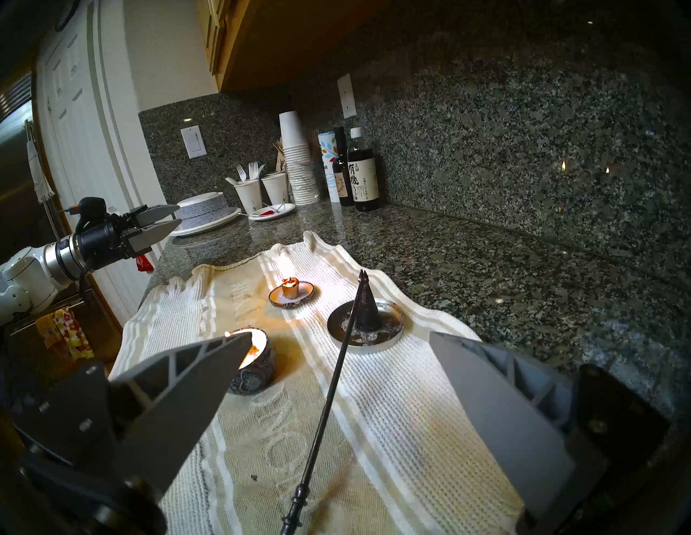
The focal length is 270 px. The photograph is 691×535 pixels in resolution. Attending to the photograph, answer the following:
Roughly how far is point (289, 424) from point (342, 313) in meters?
0.14

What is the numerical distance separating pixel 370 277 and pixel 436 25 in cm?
45.5

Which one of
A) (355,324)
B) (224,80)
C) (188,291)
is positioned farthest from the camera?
(224,80)

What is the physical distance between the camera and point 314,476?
0.15m

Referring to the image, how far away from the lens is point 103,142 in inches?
34.99

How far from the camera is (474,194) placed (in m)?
0.47

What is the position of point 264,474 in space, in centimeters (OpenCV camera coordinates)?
(-5.4, 14.0, 15.8)

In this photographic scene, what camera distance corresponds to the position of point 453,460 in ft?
0.49

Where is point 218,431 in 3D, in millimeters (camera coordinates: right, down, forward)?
(-100, 130, 189)

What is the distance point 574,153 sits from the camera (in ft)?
0.97

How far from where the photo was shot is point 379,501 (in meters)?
0.14

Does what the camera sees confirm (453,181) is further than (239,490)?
Yes

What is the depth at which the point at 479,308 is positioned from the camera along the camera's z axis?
27.9 centimetres

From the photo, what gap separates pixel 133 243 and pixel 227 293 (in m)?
0.19

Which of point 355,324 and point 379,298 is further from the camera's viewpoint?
point 379,298

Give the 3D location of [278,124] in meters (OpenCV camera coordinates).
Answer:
(-0.277, -0.592, 1.034)

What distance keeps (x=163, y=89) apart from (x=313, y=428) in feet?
3.89

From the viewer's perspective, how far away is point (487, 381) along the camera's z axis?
74 millimetres

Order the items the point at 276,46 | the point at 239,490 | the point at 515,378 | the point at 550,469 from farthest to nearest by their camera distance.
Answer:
1. the point at 276,46
2. the point at 239,490
3. the point at 515,378
4. the point at 550,469

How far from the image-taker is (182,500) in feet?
0.46

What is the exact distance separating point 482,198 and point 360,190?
11.77 inches

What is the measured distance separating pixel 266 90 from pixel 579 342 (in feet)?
3.95
